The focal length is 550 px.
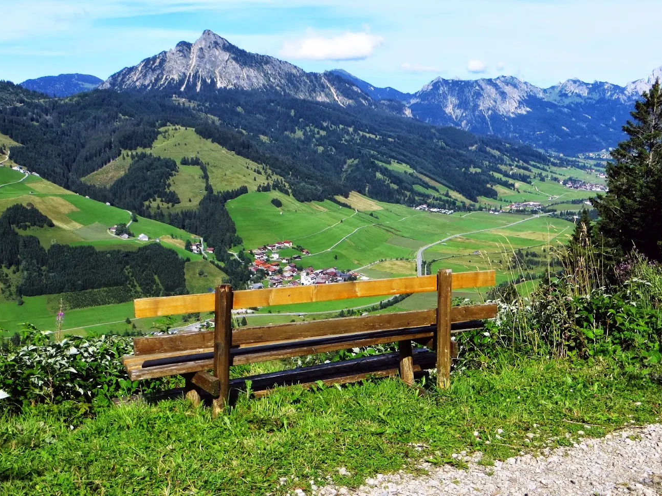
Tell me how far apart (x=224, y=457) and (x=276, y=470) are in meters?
0.55

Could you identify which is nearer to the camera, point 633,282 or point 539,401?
point 539,401

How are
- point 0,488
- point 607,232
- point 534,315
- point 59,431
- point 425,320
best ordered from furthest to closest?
1. point 607,232
2. point 534,315
3. point 425,320
4. point 59,431
5. point 0,488

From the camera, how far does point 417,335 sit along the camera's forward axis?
743 centimetres

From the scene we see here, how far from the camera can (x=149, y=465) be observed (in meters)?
5.26

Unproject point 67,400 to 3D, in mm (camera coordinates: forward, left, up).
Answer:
(7120, 3308, -1919)

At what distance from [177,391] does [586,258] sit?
7.92m

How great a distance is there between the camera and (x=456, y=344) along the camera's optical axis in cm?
796

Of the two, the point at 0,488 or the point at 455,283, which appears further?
the point at 455,283

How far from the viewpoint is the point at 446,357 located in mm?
7414

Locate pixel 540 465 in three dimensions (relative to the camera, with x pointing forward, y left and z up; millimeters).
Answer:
(5265, -2057, -2138)

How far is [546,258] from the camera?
389 inches

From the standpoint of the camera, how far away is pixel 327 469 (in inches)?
206

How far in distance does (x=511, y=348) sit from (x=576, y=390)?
176 cm

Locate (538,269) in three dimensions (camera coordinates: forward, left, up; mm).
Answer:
(11436, -4422, -456)

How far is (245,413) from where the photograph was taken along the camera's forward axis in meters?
6.49

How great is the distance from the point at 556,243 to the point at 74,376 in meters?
9.05

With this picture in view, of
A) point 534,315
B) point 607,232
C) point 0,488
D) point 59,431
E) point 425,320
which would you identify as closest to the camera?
point 0,488

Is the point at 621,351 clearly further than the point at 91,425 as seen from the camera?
Yes

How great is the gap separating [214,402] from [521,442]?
3461mm

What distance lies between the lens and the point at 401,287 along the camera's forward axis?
708 centimetres

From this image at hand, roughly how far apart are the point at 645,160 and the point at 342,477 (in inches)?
1919

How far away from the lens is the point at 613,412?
6.39 meters
